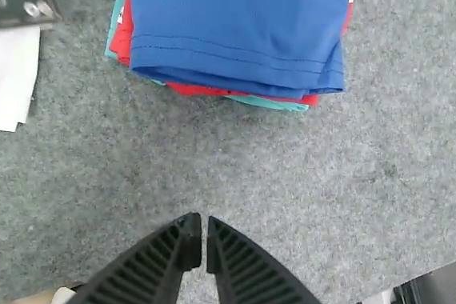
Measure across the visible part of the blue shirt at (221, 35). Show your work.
True size ≈ 13.0 cm
Edges: (133, 35), (339, 35)
Size in pixels = 339 − 133 = 206 px
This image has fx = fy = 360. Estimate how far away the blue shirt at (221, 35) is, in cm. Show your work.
Depth = focal length × true size / size in pixels = 360 × 13.0 / 206 = 22.7 cm
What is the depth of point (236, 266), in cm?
10.6
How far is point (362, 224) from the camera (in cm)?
31.2
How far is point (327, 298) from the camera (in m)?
0.30
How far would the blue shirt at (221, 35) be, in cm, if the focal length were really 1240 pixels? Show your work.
Depth = focal length × true size / size in pixels = 1240 × 13.0 / 206 = 78.3 cm
